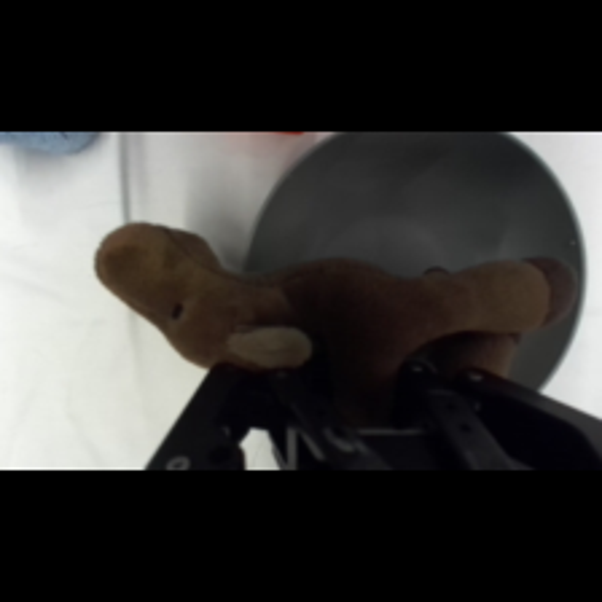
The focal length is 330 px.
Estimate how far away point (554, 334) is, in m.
0.180
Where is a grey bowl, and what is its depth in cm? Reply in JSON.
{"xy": [404, 202], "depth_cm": 21.0}
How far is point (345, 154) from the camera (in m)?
0.176
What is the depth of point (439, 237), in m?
0.215
